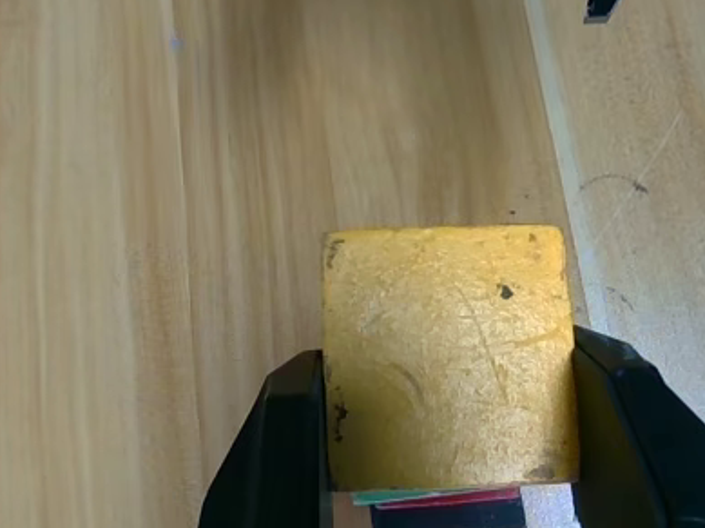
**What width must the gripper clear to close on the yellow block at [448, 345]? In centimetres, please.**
About 3.8 centimetres across.

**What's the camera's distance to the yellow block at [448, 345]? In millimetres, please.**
About 110 millimetres from the camera.

